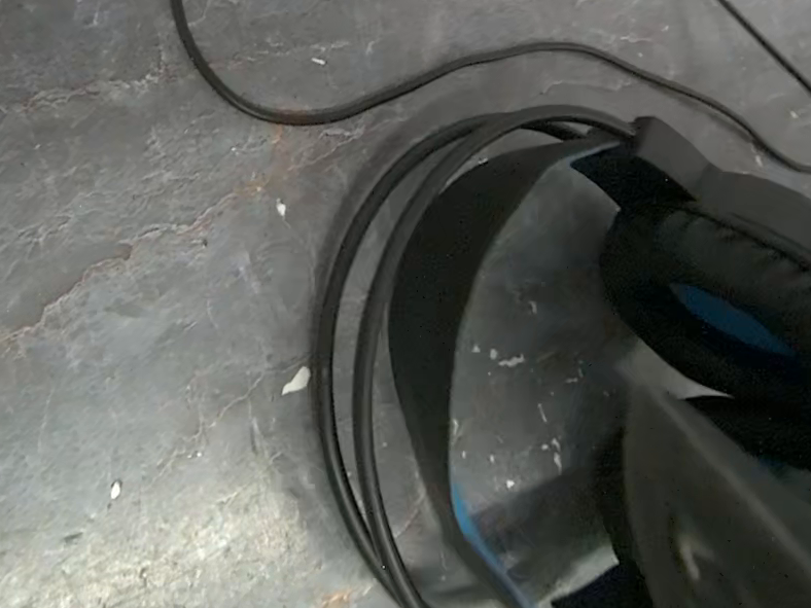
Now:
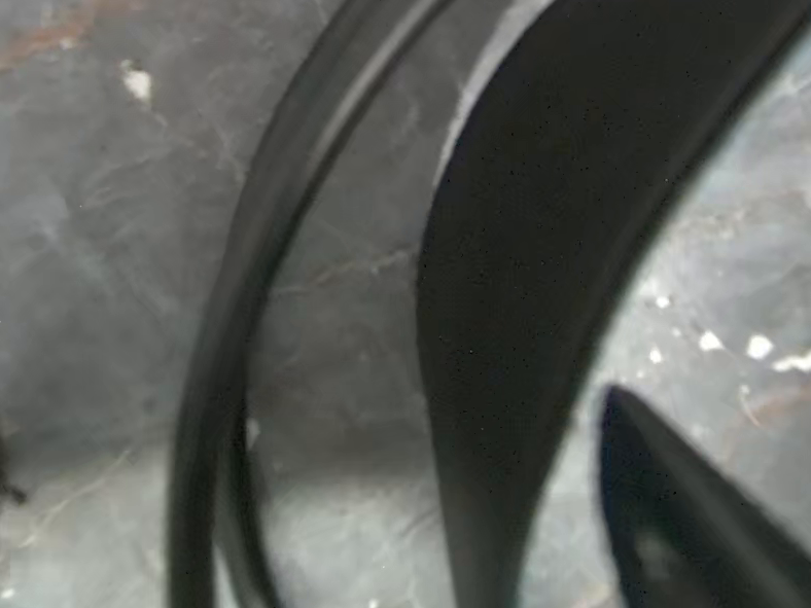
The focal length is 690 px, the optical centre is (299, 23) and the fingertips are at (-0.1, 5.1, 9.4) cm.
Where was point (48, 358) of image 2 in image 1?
[233, 329]
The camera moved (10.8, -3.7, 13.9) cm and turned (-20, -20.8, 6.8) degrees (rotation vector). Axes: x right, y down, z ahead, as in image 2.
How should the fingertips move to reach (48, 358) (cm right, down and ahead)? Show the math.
In image 1: (233, 329)
Lens distortion: small
Corrected for the turn = (233, 329) rotated by (20, 20.8, -6.8) degrees = (507, 65)
Disparity in x = 507 − 48 = 459 px
Pixels from centre = 507 − 299 = 208 px
Depth = (focal length × move right − pixels from centre × move ahead) / disparity = (690 × 10.8 − 208 × 13.9) / 459 = (7452 − 2891.2) / 459 = 4560.8 / 459 = 9.9 cm
Right of the camera ≈ -3.6 cm
Down from the camera ≈ 4.5 cm
Offset = (right, down, depth) − fingertips = (-3.6, 4.5, 9.9) − (-0.1, 5.1, 9.4) = (-3.5, -0.6, 0.5) cm
If I closed now, would that point be between the fingertips? maybe
